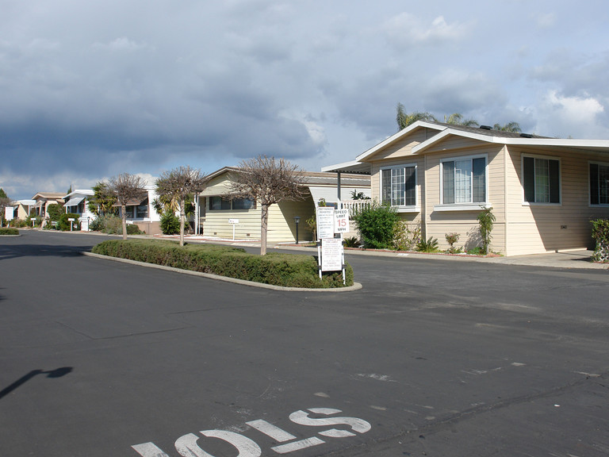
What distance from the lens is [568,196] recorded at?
22.5m

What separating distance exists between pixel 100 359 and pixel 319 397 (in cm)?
307

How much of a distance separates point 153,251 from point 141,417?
15.3 metres

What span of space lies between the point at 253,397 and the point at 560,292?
8746 millimetres

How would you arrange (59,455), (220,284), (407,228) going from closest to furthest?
(59,455), (220,284), (407,228)

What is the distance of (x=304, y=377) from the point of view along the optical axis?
250 inches

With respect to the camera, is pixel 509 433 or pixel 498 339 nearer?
pixel 509 433

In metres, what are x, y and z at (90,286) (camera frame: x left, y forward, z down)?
(4.96, 14.38, 1.36)

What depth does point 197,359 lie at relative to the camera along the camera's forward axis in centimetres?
723

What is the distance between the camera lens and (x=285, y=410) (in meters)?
5.33

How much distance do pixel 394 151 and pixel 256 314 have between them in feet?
54.3

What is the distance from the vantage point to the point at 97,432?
491 centimetres

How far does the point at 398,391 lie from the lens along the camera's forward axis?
5.80 meters

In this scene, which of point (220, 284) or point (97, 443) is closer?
point (97, 443)

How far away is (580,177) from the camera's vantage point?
23.0 meters

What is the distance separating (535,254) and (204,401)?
712 inches

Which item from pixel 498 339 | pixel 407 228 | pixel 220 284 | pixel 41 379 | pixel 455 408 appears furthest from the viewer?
pixel 407 228

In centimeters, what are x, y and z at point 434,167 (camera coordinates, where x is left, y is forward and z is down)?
(-518, 2343, -244)

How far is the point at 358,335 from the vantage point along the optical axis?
841cm

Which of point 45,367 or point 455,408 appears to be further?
point 45,367

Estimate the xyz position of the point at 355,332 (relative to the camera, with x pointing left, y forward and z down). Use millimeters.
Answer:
(-740, 8589, 1498)

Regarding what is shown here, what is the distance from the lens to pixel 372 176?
2675 centimetres

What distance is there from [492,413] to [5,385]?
4.79 metres
